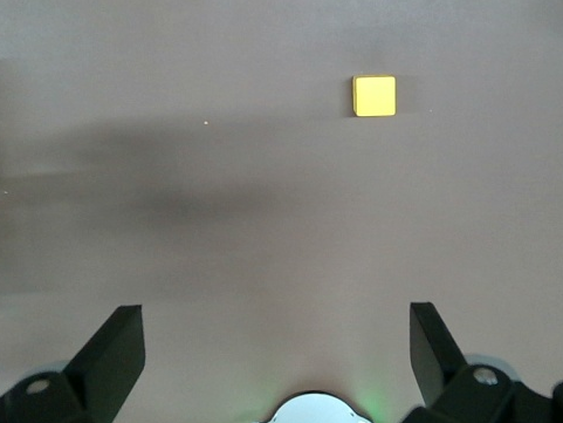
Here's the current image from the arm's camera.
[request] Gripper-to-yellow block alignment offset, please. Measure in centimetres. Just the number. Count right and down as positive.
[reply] (+9.8, -8.4)
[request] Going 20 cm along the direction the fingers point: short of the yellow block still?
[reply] yep
